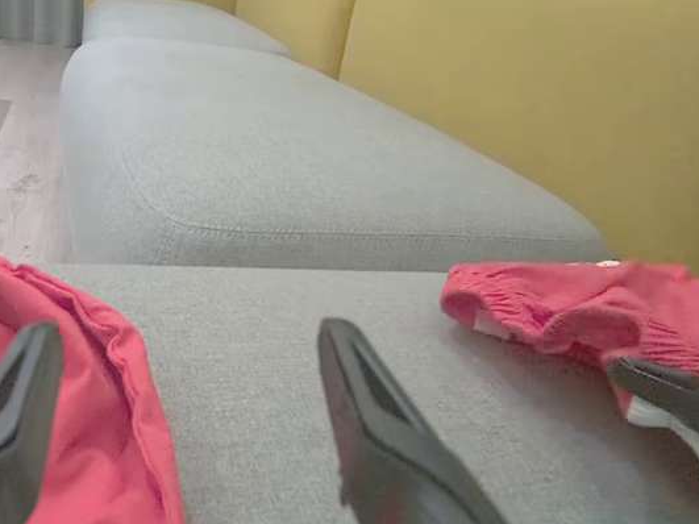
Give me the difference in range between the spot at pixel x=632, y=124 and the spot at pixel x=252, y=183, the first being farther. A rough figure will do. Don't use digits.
Two hundred sixteen millimetres.
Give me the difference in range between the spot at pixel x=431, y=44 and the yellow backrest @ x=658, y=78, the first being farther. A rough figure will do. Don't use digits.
Four hundred fifty-three millimetres.
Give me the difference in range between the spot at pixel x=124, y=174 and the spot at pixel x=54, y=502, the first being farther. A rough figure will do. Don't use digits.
Four hundred ninety-six millimetres.
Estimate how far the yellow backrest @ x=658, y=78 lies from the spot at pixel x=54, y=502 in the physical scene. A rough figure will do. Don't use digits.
Eight hundred thirty-four millimetres.
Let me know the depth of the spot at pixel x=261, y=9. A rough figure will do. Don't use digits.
Two thousand two hundred eighty-eight millimetres.
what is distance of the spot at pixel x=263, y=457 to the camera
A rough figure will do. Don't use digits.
Two hundred forty-five millimetres.
